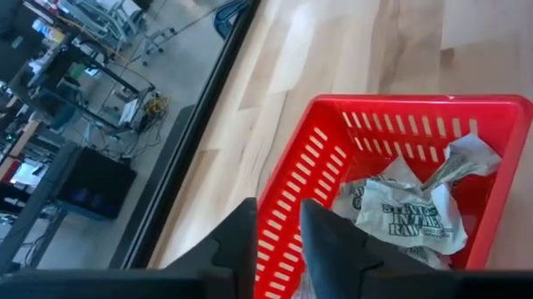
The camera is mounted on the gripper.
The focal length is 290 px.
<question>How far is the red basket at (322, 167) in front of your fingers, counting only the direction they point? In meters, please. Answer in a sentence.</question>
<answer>Depth-wise, along the approach, the red basket at (322, 167) lies in front of the fingers by 0.092 meters.</answer>
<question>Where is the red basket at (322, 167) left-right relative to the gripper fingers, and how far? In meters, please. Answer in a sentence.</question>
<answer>The lateral offset of the red basket at (322, 167) from the gripper fingertips is 0.038 meters right.</answer>
